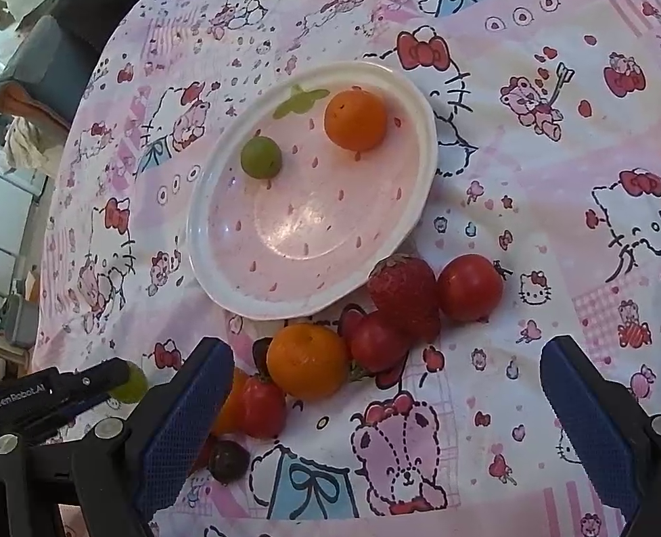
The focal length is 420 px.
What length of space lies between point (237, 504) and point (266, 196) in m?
0.22

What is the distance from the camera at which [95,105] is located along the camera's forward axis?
18.27 inches

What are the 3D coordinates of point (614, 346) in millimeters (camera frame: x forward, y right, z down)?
(146, 119, 37)

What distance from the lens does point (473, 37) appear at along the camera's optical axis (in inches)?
9.43

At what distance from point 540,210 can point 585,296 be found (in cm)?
4.9

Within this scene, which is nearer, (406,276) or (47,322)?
(406,276)

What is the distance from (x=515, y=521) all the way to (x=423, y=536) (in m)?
0.04

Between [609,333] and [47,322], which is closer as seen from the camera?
[609,333]

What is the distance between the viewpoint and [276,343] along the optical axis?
0.730ft

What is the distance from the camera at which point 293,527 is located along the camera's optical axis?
0.625 feet

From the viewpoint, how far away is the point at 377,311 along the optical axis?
21.6 cm

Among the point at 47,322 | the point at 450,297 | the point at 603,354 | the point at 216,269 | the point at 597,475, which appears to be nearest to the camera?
the point at 597,475

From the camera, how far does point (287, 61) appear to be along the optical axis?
0.33m

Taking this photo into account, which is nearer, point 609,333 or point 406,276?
point 609,333

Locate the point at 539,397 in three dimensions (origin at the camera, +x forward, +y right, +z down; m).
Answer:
(0.161, 0.089, 0.059)

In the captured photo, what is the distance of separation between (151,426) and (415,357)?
5.93 inches

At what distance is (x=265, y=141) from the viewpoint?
30.6 centimetres

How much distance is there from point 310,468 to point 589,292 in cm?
16.1

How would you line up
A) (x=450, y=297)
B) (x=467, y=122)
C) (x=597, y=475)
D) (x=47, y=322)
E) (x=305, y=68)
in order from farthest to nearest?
1. (x=47, y=322)
2. (x=305, y=68)
3. (x=467, y=122)
4. (x=450, y=297)
5. (x=597, y=475)

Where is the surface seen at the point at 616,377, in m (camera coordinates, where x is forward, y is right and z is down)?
(0.141, 0.117, 0.050)

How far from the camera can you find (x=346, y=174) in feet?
0.93

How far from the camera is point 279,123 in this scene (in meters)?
0.32

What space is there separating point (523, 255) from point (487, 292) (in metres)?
0.03
